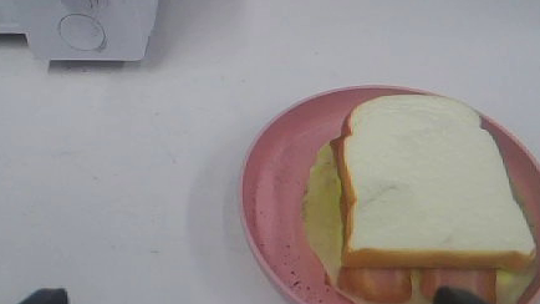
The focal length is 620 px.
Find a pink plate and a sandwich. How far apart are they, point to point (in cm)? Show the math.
Pink plate: at (281, 155), depth: about 46.2 cm
Sandwich: at (412, 211), depth: about 37.7 cm
Offset in the image plane: about 8.3 cm
Depth offset = 46.2 - 37.7 = 8.5 cm
Straight-line distance = sqrt(offset in the image plane^2 + depth offset^2) = sqrt(8.3^2 + 8.5^2) = 11.9 cm
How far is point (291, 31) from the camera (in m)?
0.574
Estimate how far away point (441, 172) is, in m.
0.394
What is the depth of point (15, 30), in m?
0.522
